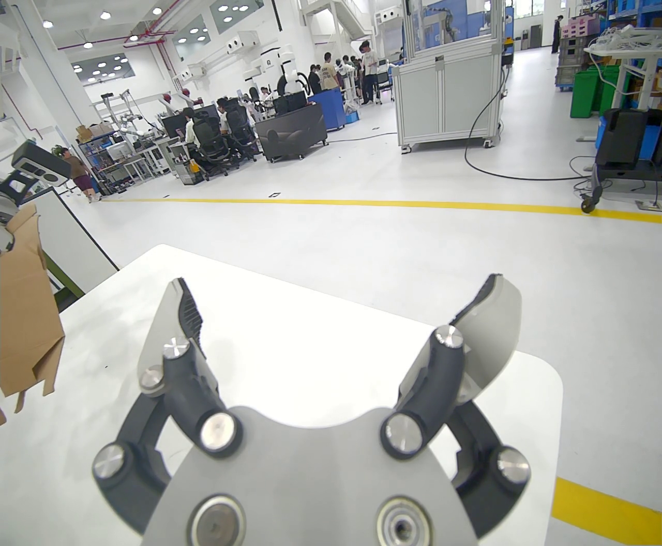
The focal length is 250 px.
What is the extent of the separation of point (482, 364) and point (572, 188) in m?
2.227

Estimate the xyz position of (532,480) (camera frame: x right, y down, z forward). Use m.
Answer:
(0.180, 0.188, 0.185)

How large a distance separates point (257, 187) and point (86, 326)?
2740mm

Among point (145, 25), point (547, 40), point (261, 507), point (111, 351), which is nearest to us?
point (261, 507)

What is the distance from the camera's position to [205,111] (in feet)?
10.849

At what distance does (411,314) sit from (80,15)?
7995mm

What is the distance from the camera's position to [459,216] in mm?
1583

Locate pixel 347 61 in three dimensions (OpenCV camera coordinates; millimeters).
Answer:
(462, -3797, 4529)

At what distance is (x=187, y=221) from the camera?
8.996 feet

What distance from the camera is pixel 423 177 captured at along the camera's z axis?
7.229ft

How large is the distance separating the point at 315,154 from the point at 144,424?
4.004m

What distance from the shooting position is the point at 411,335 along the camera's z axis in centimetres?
32.8

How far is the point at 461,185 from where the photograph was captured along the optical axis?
6.244 ft

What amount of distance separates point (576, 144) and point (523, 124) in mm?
885

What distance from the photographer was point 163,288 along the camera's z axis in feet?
1.918

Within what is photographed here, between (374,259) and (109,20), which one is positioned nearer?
(374,259)

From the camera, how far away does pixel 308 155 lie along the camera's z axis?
373.0 centimetres

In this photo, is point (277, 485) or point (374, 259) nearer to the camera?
point (277, 485)

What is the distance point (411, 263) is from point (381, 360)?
3.671 ft

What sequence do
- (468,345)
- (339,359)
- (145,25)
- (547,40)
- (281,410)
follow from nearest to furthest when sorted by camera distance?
(468,345) → (281,410) → (339,359) → (547,40) → (145,25)

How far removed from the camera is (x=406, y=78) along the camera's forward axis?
2.295 m

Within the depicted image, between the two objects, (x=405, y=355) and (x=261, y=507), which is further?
(x=405, y=355)

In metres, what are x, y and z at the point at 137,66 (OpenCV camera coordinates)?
(-4.658, -4.912, 5.798)
